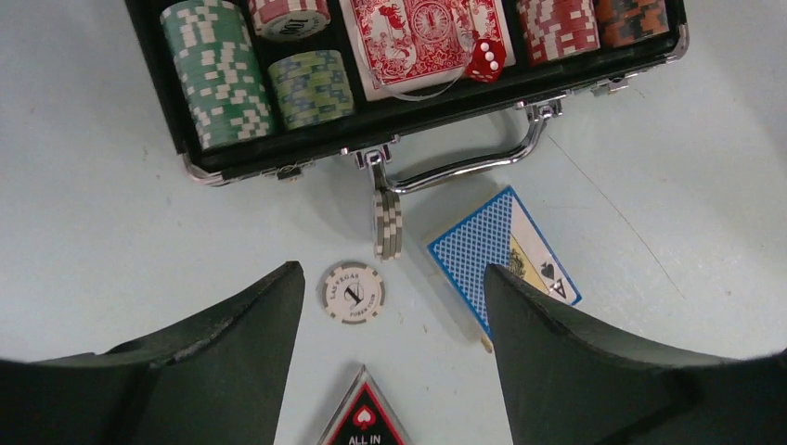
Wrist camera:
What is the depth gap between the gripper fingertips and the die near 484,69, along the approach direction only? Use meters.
0.117 meters
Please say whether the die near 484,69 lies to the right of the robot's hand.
yes
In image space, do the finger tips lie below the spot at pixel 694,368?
no
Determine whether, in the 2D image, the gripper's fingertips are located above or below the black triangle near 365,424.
above
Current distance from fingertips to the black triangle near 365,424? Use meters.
0.159 meters
